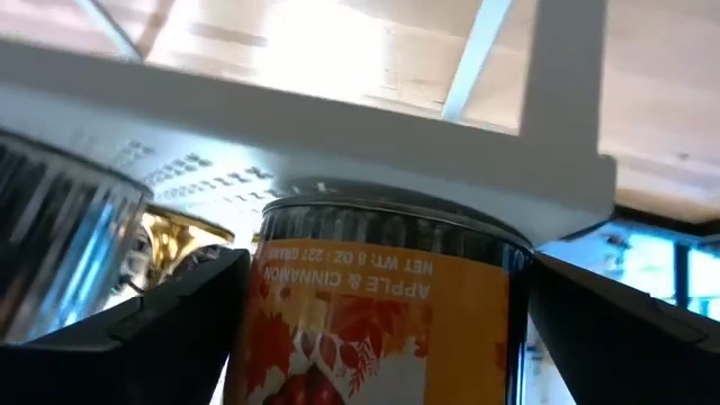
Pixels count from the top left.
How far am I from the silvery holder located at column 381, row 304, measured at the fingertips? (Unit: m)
0.040 meters
